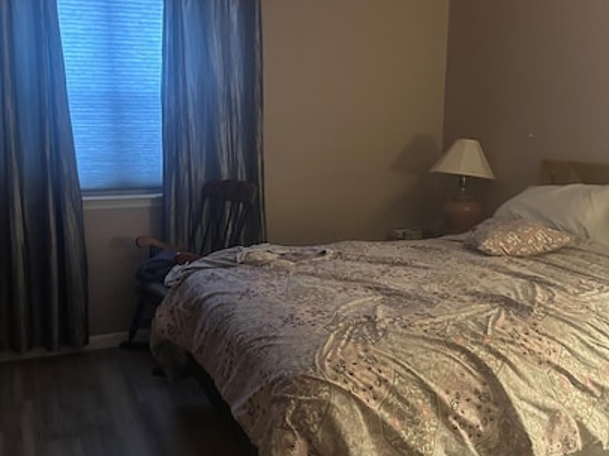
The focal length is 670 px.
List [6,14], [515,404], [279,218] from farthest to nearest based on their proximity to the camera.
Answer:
[279,218]
[6,14]
[515,404]

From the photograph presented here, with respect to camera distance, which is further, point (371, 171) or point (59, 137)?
point (371, 171)

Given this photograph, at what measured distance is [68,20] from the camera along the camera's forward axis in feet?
11.7

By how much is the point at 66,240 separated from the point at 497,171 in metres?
2.57

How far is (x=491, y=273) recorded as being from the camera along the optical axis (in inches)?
108

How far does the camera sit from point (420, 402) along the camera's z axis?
183cm

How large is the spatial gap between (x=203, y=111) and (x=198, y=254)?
0.82 meters

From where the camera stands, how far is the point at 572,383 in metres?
2.02

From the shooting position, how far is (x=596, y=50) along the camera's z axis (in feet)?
11.4

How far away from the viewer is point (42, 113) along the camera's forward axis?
11.3ft

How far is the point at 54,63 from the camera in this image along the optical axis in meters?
3.44

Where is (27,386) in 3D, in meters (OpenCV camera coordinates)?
(-1.39, 0.79, 3.30)

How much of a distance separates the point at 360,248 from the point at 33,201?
68.9 inches

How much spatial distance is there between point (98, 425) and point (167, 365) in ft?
1.31

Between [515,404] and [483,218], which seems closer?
[515,404]

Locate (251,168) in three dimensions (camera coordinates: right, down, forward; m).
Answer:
(-0.32, -0.35, 3.99)

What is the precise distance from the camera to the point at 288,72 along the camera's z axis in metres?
4.11

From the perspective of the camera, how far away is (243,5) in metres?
3.86

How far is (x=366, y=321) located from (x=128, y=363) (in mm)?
1951

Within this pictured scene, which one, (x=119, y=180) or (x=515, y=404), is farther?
(x=119, y=180)

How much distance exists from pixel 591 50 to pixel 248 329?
2.44 m

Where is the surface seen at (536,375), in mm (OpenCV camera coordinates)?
(660, 423, 1977)

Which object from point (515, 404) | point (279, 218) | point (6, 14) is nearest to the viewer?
point (515, 404)
